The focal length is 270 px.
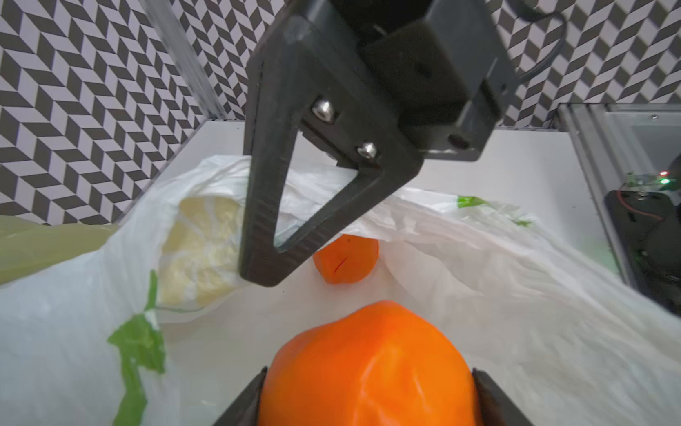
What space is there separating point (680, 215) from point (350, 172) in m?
0.367

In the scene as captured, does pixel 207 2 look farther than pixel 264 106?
Yes

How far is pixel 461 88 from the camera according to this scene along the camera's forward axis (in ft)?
0.271

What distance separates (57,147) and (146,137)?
12.6 cm

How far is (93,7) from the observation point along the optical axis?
429 millimetres

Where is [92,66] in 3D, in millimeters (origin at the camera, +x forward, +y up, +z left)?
(431, 199, 361)

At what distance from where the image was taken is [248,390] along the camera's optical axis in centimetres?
8.0

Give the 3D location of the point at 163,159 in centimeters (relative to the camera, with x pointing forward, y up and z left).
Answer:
(54.4, 9.3, 33.3)

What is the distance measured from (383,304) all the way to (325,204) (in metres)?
0.044

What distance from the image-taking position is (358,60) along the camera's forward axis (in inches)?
3.56

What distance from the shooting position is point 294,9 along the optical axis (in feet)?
0.271

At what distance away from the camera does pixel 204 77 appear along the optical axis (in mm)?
589

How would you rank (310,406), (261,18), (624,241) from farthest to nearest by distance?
(261,18)
(624,241)
(310,406)

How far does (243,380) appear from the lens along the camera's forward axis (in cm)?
28.2

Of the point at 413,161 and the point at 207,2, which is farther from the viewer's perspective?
the point at 207,2

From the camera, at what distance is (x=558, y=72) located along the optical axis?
16.86 inches

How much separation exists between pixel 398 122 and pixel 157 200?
0.296 ft
